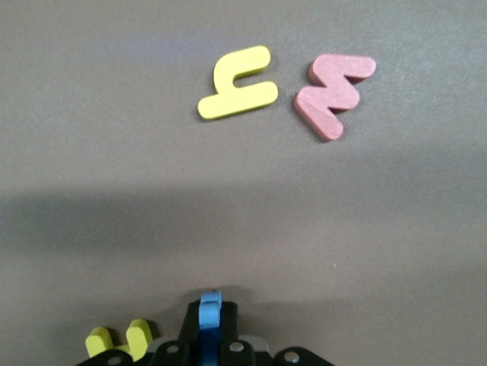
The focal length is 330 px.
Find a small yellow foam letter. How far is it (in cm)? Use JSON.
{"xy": [231, 99], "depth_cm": 13.7}
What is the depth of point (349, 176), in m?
0.147
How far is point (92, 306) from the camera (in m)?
0.160
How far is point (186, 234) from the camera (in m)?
0.153
